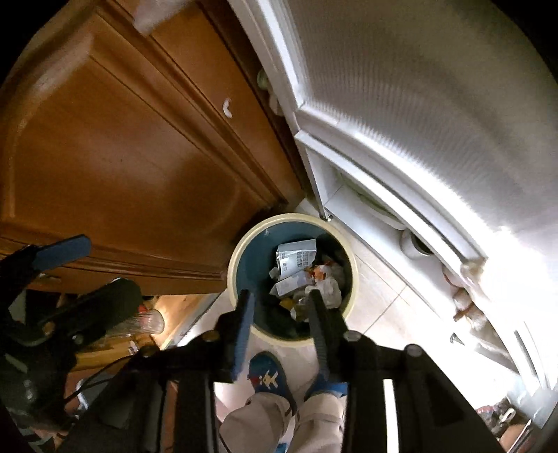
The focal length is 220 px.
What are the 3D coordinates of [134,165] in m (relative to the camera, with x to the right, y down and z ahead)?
(-0.159, -0.081, 0.182)

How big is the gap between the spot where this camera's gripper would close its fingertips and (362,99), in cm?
15.9

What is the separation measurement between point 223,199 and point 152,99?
215mm

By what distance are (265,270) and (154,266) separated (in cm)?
28.4

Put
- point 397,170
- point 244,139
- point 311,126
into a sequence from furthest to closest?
point 244,139, point 311,126, point 397,170

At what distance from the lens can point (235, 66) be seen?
0.174 m

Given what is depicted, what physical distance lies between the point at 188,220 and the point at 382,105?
0.301m

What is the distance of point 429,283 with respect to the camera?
1.307ft

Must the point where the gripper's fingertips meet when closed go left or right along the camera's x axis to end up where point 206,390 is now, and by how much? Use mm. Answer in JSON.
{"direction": "left", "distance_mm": 23}

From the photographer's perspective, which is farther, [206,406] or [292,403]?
[292,403]

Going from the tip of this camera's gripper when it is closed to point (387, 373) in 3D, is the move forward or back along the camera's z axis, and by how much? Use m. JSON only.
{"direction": "back", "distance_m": 0.070}

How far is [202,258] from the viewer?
41.9cm

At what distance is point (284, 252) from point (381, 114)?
0.388 meters

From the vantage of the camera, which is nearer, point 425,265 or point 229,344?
point 229,344

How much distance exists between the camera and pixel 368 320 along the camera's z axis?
1.742 feet

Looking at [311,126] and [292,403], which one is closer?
[311,126]

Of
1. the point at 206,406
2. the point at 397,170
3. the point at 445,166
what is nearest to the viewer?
the point at 206,406

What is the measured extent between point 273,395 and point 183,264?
43.2 centimetres

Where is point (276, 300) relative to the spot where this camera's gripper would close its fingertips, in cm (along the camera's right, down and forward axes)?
(-1.1, 12.4, 41.5)

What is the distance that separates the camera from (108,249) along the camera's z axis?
217mm

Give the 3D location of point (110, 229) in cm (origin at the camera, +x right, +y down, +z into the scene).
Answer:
(-21.3, -1.2, 20.4)

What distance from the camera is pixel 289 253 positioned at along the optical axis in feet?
1.608

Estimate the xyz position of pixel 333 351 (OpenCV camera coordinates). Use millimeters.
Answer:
(21, 43, 73)

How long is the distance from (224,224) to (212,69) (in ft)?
0.925

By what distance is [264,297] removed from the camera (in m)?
0.510

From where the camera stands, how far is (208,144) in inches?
9.50

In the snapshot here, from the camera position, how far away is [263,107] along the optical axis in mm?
248
